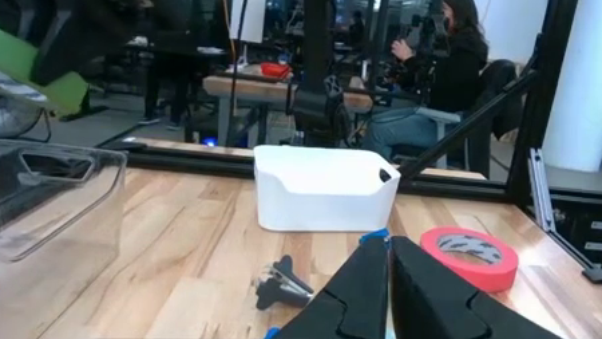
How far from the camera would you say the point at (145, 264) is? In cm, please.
About 47.4 centimeters
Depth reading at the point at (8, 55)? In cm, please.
About 33.0 centimeters
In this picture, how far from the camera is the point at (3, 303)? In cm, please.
About 36.5 centimeters
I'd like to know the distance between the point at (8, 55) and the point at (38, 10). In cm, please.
About 5.5 centimeters
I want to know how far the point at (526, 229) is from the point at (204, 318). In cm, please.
About 50.6 centimeters
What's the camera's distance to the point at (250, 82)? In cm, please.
About 190.8 centimeters
